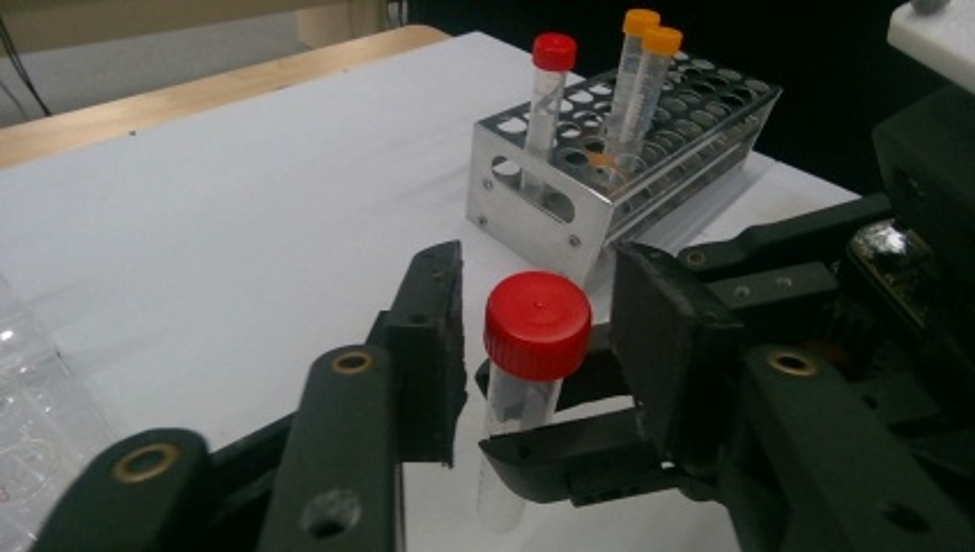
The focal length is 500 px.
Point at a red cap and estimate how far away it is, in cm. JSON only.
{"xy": [539, 313], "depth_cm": 10.2}
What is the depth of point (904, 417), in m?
0.100
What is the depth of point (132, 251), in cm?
29.7
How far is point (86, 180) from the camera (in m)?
0.338
